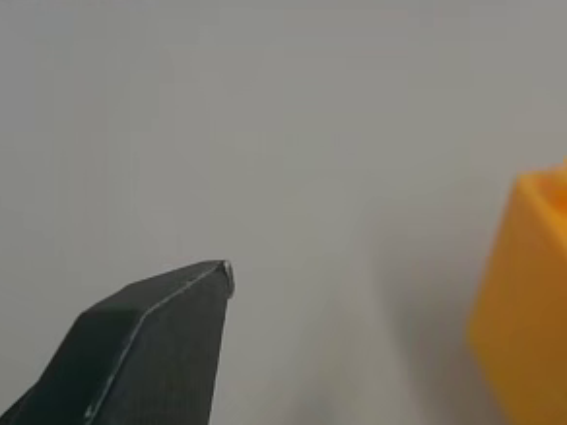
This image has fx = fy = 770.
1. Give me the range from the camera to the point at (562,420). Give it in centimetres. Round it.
Roughly 11 centimetres from the viewpoint.
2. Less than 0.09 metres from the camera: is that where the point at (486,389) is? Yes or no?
no
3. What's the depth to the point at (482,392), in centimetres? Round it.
I'd estimate 13 centimetres.
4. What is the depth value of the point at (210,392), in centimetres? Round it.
I'd say 10 centimetres.
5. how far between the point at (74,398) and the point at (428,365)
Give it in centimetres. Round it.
The distance is about 8 centimetres.
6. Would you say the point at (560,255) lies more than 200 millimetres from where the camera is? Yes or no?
no
